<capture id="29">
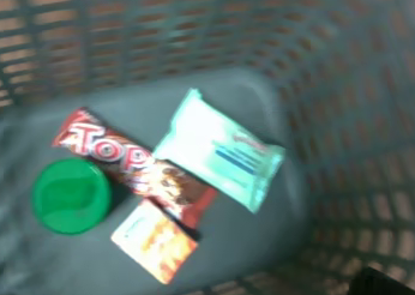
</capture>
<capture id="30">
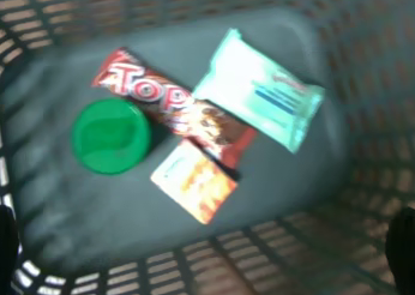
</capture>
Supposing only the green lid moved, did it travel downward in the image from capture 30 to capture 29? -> yes
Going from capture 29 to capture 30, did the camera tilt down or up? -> down
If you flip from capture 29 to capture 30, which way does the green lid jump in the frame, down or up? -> up
